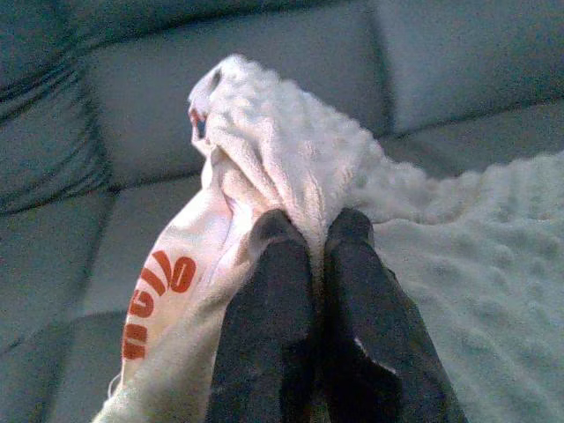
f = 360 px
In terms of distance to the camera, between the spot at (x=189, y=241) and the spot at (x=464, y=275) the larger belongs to the spot at (x=189, y=241).
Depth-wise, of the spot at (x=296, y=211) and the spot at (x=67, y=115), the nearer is the spot at (x=296, y=211).
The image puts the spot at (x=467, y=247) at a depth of 4.6 in.
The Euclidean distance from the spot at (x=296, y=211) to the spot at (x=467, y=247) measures 2.4 in.
